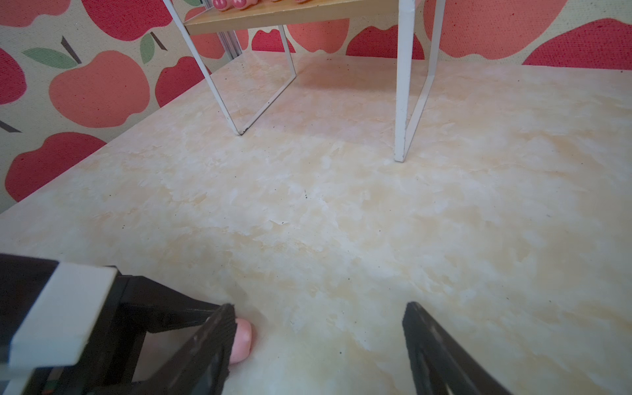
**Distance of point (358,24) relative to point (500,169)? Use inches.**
~15.8 in

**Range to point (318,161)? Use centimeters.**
~31.7 cm

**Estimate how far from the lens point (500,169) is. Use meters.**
~0.246 m

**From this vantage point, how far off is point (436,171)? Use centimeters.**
~26.3 cm

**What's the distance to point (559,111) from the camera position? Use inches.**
~10.9 in

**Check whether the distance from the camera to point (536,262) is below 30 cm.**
Yes

